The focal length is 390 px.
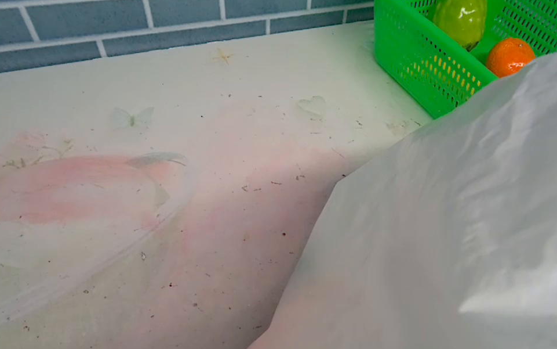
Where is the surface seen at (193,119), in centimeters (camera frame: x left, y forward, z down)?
(8.5, 44.2, -4.9)

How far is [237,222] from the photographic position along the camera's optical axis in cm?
35.3

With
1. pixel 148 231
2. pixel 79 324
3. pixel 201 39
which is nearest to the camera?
pixel 79 324

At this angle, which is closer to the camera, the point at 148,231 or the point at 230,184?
the point at 148,231

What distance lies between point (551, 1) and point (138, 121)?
0.523 m

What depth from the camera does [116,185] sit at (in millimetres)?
378

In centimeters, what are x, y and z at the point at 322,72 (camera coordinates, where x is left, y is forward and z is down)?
(-5.8, 51.1, -11.2)

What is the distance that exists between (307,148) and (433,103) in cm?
15.6

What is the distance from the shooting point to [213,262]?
1.066 ft

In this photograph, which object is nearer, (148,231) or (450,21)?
(148,231)

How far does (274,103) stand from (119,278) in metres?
0.244

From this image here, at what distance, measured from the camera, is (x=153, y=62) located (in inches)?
19.92

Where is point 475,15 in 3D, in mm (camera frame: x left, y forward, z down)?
(-251, 504, -183)

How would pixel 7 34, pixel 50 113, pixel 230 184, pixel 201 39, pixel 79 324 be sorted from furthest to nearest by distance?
pixel 201 39 > pixel 7 34 > pixel 50 113 > pixel 230 184 > pixel 79 324

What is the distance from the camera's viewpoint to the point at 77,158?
1.314 feet

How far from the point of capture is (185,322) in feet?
0.949

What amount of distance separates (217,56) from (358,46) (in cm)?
18.8

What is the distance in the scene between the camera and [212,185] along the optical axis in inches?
15.03

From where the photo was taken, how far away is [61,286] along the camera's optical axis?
31.0cm

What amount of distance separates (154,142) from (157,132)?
1.4 centimetres

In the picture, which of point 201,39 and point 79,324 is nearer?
point 79,324

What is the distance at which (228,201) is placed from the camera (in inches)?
14.53

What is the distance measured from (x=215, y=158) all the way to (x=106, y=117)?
122mm
